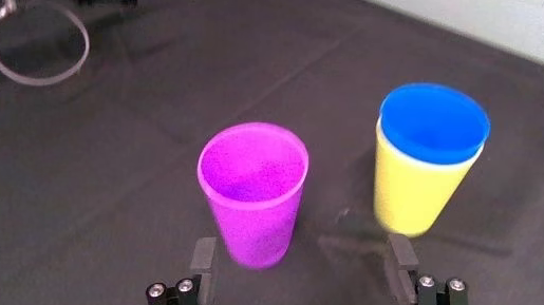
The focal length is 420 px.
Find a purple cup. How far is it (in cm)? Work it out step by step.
Pixel: (254, 192)
Edge pixels: (231, 256), (264, 122)
Apparent span = sqrt((264 - 231)^2 + (256 - 122)^2) = 138 px
Actual span ≈ 9.1 cm
Depth = focal length * actual span / apparent span = 420 * 9.1 / 138 = 27.7 cm
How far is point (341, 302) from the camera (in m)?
0.262
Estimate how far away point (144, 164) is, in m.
0.353
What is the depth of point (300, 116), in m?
0.397
